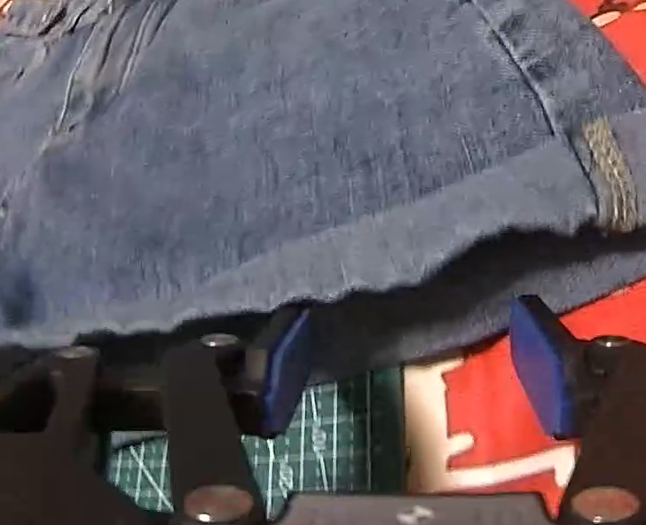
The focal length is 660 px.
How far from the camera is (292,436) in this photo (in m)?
0.18

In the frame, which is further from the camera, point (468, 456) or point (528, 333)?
point (468, 456)

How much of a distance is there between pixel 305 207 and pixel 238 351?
0.370 feet

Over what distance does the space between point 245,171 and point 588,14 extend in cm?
13.7

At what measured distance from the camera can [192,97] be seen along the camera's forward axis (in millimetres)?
278

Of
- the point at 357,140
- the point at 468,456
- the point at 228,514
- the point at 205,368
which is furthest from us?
the point at 357,140

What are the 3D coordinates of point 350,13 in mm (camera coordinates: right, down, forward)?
(10, -100, 254)

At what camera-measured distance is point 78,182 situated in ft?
0.92

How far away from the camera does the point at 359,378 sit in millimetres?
184

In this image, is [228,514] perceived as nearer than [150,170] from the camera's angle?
Yes

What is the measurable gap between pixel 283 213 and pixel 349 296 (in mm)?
51

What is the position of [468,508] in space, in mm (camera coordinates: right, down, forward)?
(13, 24, 60)

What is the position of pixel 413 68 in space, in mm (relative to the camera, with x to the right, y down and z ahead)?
(31, -67, 220)

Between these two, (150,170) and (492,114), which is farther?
(150,170)

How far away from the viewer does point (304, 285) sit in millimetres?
177

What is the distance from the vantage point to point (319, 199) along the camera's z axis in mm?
211

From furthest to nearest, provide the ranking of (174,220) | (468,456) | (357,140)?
(174,220), (357,140), (468,456)

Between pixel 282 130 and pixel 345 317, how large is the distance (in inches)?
3.38

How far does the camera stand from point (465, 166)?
0.19 meters

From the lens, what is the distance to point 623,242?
16.1cm

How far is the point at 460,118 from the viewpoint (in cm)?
19.9

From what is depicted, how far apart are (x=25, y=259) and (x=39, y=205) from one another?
31 mm

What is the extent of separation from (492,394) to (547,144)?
72 mm
